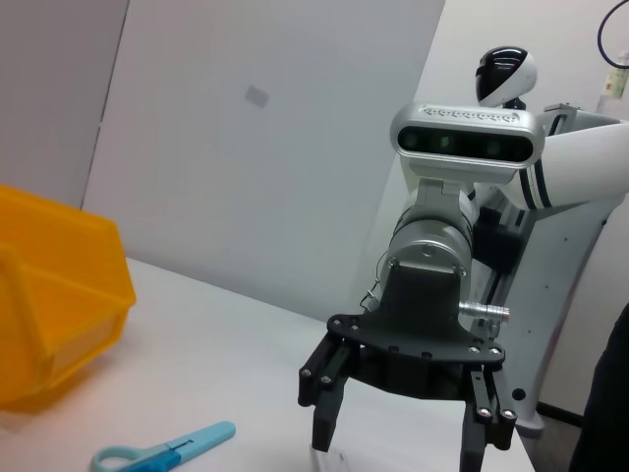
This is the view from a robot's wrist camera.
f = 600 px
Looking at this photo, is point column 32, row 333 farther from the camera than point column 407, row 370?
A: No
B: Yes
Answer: B
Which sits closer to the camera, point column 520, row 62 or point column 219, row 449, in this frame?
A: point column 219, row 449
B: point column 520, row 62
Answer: A
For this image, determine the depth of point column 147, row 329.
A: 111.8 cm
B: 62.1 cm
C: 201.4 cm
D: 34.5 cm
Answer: B
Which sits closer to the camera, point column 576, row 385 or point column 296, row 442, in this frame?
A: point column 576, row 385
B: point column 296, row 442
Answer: B
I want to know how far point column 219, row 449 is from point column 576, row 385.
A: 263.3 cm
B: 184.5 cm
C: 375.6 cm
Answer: A
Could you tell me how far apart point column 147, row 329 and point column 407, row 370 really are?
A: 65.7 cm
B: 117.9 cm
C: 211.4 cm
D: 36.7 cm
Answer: D
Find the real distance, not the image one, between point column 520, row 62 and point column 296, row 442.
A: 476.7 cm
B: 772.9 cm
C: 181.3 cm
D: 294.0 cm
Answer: C
